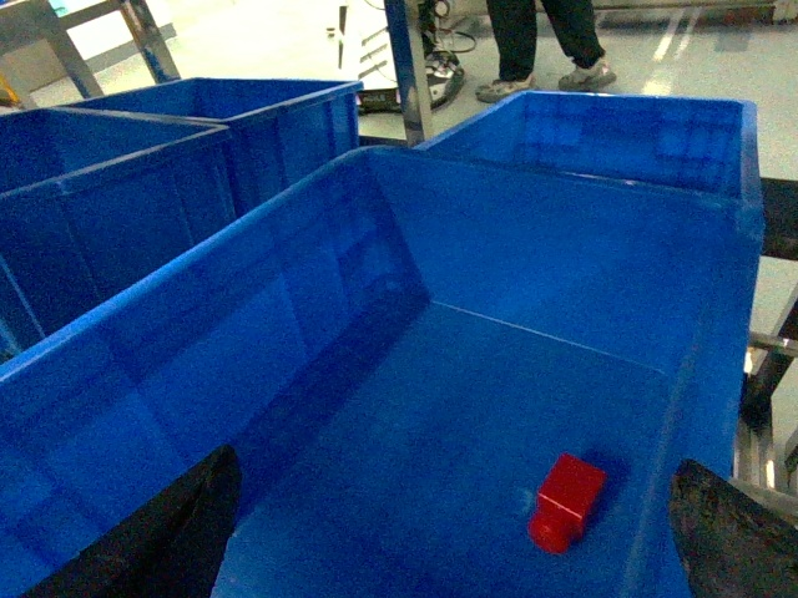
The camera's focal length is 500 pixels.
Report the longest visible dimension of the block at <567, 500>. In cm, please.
6.1
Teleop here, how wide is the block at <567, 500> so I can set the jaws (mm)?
32
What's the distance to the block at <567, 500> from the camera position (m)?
0.301
